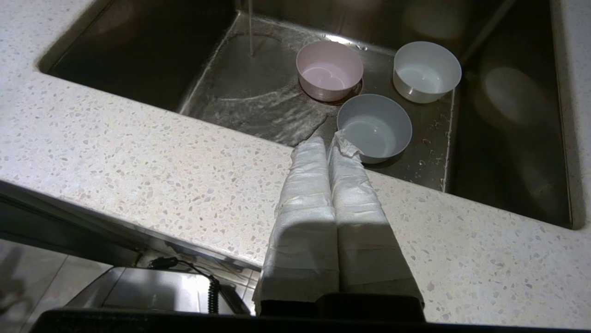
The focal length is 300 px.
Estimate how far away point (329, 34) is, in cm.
59.9
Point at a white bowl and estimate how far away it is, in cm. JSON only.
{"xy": [427, 68], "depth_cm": 54.8}
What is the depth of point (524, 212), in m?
0.299
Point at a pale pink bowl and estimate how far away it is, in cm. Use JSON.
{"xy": [329, 64], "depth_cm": 56.2}
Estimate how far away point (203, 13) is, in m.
0.513
